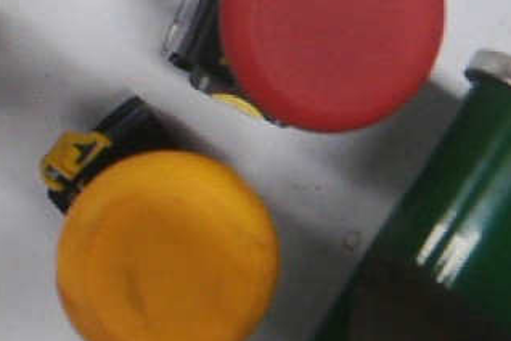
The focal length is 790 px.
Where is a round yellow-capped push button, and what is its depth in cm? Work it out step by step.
Location: (167, 262)
Opposite edges: (58, 262), (278, 262)
Size in the image = 278 - 58 = 220 px
Actual size ~ 3.8 cm
Depth = focal length * actual size / size in the image = 790 * 3.8 / 220 = 13.6 cm
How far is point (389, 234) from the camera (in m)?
0.153
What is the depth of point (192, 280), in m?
0.133
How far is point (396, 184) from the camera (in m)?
0.216
